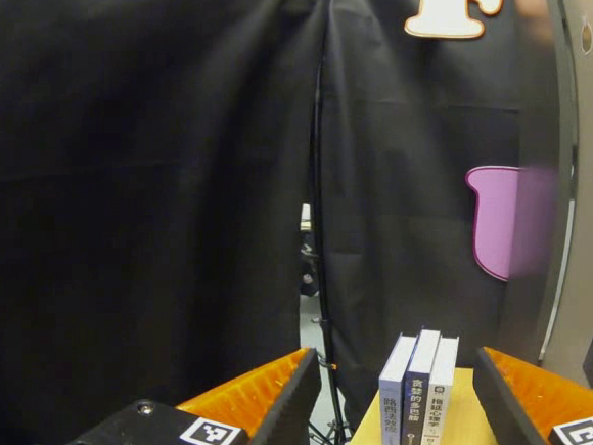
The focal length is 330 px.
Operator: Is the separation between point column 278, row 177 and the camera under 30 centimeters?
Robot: no
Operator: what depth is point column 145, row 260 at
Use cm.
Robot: 42.2
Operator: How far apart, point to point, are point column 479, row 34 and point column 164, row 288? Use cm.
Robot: 79.7
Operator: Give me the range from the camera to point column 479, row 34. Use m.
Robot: 0.505
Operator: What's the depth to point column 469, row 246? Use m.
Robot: 0.627
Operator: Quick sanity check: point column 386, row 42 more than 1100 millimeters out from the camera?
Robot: no
